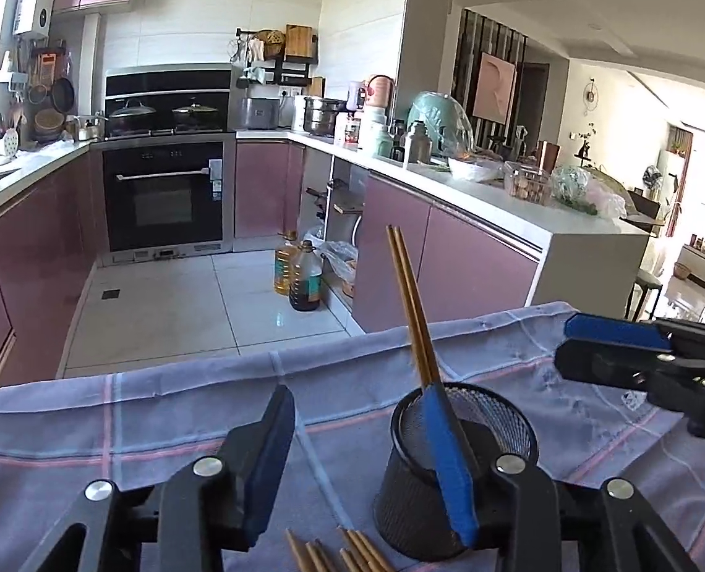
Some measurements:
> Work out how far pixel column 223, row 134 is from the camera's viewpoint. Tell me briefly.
Maybe 2.06 meters.
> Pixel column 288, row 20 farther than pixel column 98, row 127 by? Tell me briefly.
0.41 meters, approximately.
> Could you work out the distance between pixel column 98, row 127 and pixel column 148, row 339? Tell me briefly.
Straight line: 1.52 meters.
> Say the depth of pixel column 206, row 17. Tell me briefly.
Somewhere near 2.07 meters.
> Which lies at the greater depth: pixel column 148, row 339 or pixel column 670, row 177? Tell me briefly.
Looks like pixel column 670, row 177.
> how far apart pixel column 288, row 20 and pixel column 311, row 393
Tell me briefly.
About 2.92 meters.
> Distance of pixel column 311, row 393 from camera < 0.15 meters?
Nope.
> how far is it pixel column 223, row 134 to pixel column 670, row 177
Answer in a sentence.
I get 6.51 meters.
